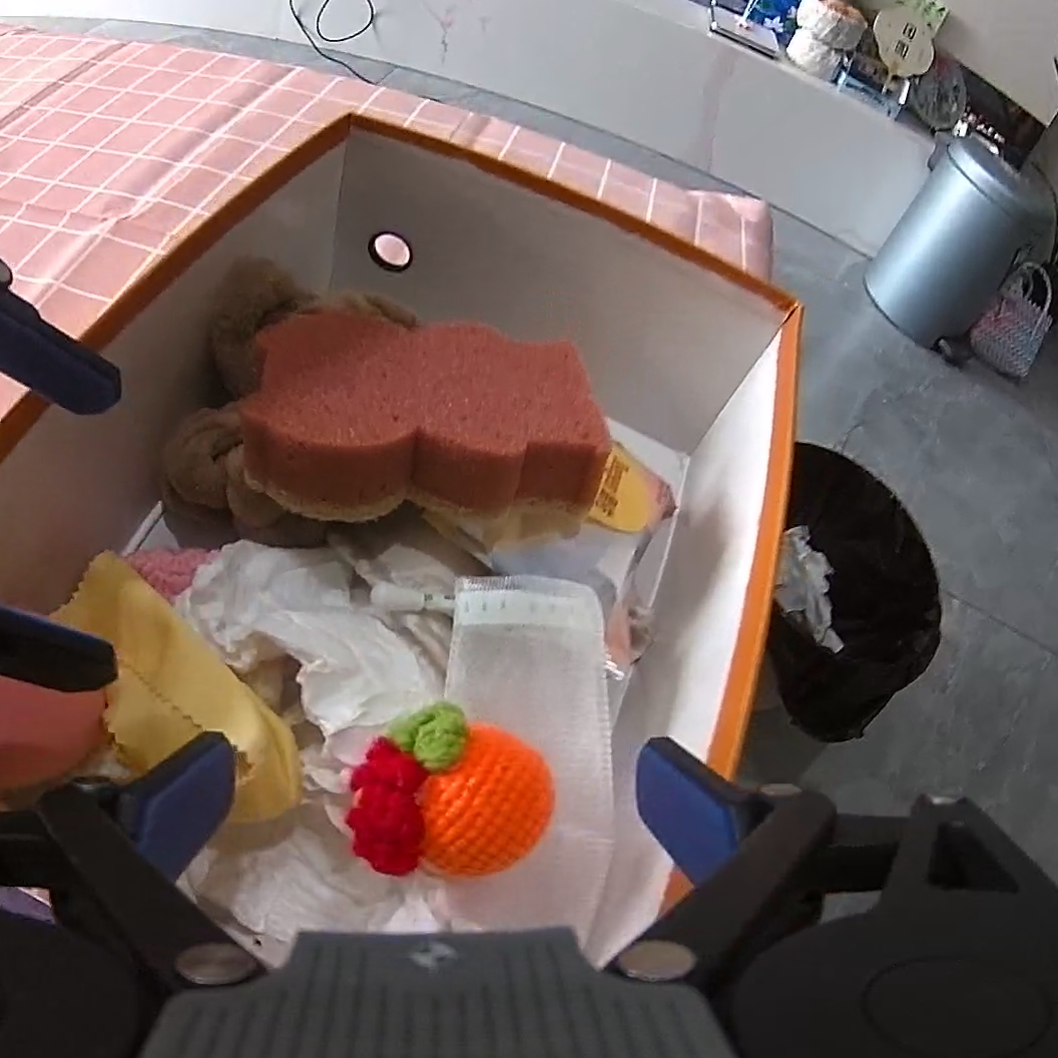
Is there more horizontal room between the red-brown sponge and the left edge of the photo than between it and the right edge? no
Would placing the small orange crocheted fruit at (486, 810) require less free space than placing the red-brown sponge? yes
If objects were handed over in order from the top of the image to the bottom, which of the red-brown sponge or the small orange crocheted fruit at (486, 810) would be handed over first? the red-brown sponge
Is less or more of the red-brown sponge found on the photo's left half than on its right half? more
